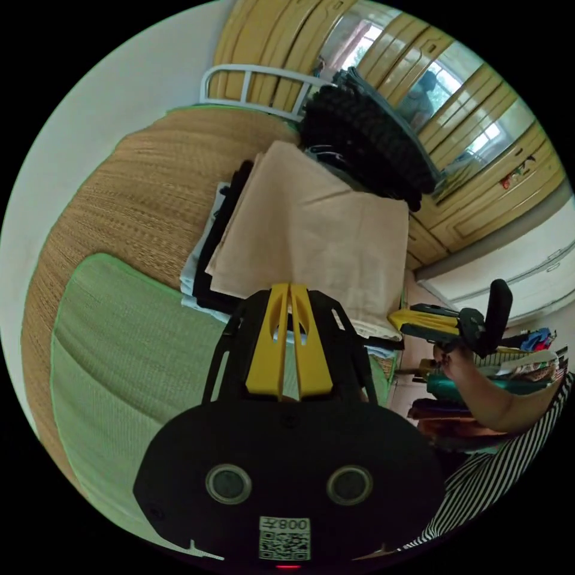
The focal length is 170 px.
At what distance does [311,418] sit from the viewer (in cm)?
4.7

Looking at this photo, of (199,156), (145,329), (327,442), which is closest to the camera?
(327,442)

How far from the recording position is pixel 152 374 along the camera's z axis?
225mm

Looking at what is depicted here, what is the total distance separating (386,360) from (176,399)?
463mm

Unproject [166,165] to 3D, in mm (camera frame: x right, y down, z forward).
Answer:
(-359, -372, 319)

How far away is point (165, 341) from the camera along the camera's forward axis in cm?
24.7

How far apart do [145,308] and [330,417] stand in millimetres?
351

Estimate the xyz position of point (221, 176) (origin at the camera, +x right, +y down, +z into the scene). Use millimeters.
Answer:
(-181, -306, 354)

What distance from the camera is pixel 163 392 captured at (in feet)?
0.731

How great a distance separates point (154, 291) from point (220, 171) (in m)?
0.345

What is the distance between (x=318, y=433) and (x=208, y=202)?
0.437 meters

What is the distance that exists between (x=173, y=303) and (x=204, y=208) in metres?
0.222

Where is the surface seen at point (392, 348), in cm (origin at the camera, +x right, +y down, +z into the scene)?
(21.8, 11.7, 31.0)

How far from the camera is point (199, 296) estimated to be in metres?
0.211

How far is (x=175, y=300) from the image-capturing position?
0.880 feet

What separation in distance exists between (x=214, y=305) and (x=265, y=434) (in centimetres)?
20.4

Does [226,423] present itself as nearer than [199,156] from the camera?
Yes

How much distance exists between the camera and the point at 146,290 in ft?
0.834

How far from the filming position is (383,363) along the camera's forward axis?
0.352 m

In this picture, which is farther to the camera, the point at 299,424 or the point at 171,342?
the point at 171,342

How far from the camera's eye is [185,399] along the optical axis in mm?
233

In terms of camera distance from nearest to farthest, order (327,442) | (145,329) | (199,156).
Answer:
(327,442), (145,329), (199,156)

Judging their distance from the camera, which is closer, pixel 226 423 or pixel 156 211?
pixel 226 423
